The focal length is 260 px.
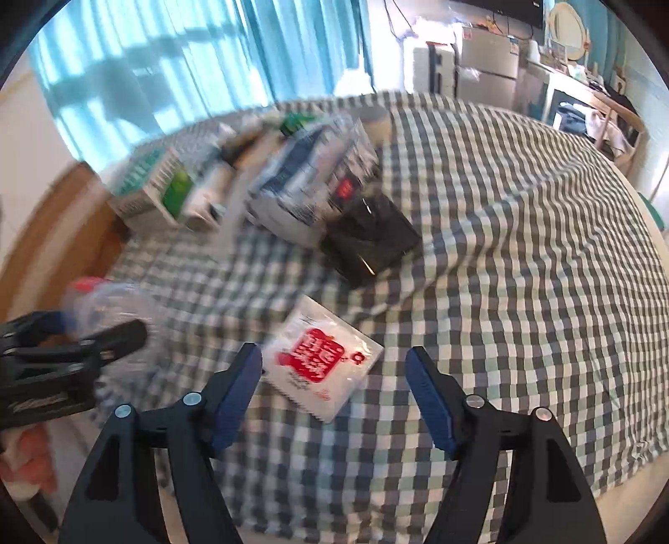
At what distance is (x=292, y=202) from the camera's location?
17.7cm

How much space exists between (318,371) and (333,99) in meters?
0.414

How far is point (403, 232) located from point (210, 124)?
1.482 ft

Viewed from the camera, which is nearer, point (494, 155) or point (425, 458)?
point (425, 458)

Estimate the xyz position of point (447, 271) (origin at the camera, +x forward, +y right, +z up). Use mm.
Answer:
(193, 90, 7)

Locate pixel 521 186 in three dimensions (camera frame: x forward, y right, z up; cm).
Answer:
(22.6, 21.5, 10.8)

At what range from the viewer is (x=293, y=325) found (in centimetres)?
17.5

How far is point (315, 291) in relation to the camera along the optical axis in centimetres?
19.6

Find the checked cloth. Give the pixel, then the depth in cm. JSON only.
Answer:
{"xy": [522, 250], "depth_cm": 19.3}

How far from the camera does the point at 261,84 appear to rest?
63.19 inches

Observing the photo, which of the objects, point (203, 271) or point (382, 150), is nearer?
point (203, 271)

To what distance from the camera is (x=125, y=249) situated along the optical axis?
0.925 ft

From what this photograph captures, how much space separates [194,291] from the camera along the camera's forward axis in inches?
8.63

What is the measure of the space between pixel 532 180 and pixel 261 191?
12.08 inches

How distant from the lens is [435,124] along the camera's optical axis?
27.3 centimetres

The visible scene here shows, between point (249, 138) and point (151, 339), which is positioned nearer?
point (151, 339)

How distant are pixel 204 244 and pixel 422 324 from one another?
0.230 metres

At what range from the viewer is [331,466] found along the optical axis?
0.133 meters
